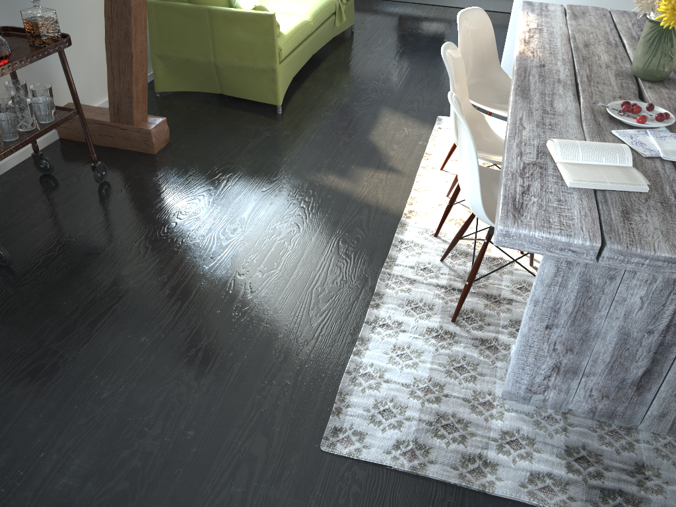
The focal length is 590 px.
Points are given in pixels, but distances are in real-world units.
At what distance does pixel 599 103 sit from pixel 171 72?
113 inches

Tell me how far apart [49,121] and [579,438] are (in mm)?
2451

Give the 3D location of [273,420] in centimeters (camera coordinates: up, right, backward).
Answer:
(-52, -20, -183)

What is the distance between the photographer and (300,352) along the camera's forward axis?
2.07 meters

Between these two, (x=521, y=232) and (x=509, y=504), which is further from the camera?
(x=509, y=504)

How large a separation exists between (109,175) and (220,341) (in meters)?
1.41

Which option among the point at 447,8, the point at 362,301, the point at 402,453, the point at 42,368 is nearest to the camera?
the point at 402,453

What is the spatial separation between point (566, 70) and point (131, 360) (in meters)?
1.93

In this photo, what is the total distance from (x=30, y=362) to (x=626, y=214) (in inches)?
74.1

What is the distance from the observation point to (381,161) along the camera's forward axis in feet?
10.8

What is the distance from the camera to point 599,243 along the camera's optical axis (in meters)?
1.30

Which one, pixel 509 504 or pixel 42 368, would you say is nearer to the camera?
pixel 509 504

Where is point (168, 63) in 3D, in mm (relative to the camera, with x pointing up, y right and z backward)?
(1242, -1104, -3818)

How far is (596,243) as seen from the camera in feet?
4.26

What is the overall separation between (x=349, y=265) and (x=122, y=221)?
1080mm

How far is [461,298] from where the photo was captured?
7.15 ft

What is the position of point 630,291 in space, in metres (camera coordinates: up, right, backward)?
(-0.10, 0.79, -1.57)

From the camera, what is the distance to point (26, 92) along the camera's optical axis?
2660mm

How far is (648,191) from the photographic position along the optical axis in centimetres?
149

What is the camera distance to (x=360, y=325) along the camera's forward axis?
219 centimetres

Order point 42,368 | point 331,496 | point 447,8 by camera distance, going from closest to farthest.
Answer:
point 331,496
point 42,368
point 447,8

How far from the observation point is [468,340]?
214 centimetres

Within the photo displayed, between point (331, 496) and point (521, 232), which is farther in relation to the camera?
point (331, 496)
